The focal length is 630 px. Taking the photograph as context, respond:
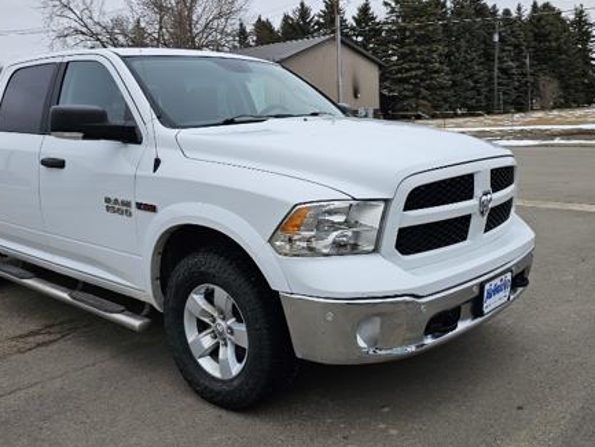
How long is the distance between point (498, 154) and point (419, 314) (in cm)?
122

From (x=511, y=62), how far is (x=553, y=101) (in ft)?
24.0

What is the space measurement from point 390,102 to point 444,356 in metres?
56.3

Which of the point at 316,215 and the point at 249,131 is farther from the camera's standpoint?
the point at 249,131

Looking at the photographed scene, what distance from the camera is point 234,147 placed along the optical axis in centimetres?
320

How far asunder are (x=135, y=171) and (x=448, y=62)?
63.4 metres

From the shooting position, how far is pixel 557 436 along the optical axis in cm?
292

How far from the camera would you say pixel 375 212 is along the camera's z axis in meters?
2.85

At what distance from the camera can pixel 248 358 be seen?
309 centimetres

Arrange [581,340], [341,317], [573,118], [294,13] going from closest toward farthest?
[341,317] < [581,340] < [573,118] < [294,13]

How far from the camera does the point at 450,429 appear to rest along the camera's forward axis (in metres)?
3.03

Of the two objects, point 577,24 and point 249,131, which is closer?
point 249,131

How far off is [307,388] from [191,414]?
0.64 meters

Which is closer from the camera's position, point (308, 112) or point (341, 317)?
point (341, 317)

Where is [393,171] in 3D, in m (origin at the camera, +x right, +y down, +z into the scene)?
(0.44, -0.24, 2.88)

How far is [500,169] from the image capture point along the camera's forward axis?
3.59 meters

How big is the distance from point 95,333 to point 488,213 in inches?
112

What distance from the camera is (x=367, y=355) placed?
2.83 meters

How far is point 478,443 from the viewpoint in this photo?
2902 mm

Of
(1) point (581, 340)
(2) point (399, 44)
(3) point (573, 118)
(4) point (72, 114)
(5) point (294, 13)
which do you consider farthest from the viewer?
(5) point (294, 13)

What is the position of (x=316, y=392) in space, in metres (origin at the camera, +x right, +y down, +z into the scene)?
(0.11, 0.92, 3.47)

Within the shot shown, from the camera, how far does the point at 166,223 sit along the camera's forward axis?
334cm

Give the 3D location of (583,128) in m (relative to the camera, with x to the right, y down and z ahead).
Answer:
(13.08, -4.34, 28.54)
